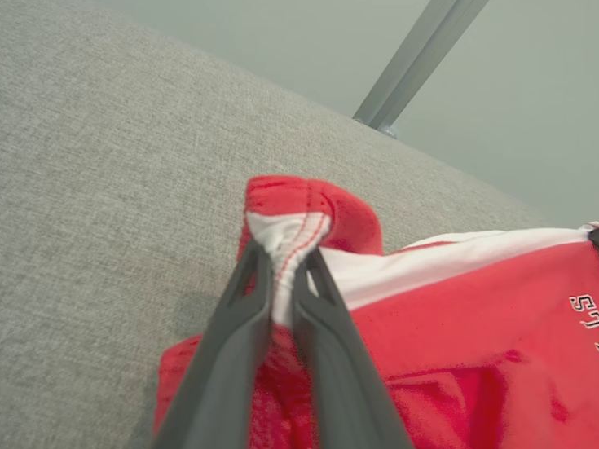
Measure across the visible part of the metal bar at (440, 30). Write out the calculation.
Actual size ≈ 6.1 cm
Edges: (420, 15), (456, 42)
Size in pixels = sqrt((456 - 420)^2 + (42 - 15)^2) = 45 px
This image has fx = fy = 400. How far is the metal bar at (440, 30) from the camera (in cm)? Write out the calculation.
Depth = focal length * actual size / size in pixels = 400 * 6.1 / 45 = 54.2 cm
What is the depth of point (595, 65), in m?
0.538
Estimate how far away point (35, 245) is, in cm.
11.6
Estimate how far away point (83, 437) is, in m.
0.092
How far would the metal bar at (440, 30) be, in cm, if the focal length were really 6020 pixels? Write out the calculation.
Depth = focal length * actual size / size in pixels = 6020 * 6.1 / 45 = 816.0 cm
